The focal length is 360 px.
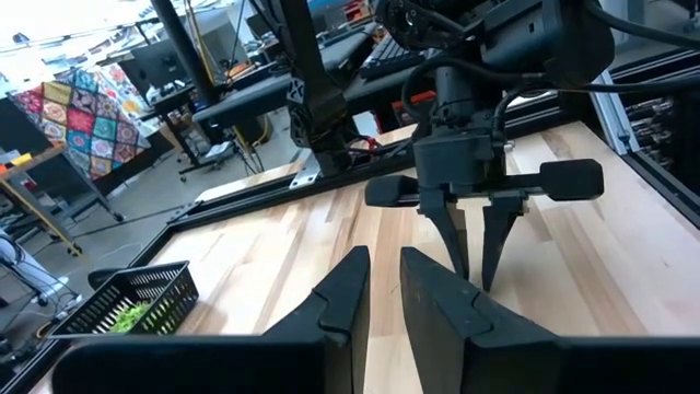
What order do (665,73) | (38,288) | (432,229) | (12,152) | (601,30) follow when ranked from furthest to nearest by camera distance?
(12,152) → (38,288) → (665,73) → (432,229) → (601,30)

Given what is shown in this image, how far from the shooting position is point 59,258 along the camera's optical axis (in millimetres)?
3670

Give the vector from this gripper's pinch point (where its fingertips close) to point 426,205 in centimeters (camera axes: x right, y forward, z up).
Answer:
(5.1, 19.0, 1.5)

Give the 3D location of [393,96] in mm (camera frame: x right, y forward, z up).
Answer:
(90, 798, 233)

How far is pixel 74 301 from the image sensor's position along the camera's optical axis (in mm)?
2636

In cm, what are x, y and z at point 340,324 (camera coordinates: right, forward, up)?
(-0.2, 6.1, -2.1)

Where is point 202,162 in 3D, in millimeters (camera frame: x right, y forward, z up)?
(-1845, 4343, 462)

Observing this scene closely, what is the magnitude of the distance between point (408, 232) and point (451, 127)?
0.160 metres

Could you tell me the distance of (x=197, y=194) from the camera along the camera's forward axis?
145.27 inches

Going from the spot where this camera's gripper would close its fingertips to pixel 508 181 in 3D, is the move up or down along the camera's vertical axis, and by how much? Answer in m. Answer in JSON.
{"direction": "up", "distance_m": 0.034}

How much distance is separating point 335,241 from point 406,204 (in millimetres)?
151

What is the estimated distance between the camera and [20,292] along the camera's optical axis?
10.267 ft

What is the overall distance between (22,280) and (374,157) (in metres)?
3.600

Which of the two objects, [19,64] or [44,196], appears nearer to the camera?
[44,196]

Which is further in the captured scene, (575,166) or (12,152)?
(12,152)

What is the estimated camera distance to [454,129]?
0.921 feet

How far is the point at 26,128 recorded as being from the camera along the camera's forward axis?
4.122 m

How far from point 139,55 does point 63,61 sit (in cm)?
201.7

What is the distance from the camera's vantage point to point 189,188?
3.942 meters

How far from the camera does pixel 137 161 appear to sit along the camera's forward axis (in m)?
5.326

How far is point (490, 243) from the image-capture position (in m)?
0.289

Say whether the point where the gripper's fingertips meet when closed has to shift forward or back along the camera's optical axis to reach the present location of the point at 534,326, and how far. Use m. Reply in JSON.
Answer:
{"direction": "back", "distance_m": 0.048}

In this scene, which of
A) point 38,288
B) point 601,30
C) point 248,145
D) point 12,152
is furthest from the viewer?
point 12,152

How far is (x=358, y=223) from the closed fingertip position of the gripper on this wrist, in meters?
0.361

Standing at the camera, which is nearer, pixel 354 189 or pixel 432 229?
pixel 432 229

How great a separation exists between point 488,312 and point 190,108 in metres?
4.659

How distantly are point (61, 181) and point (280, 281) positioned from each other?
15.244 feet
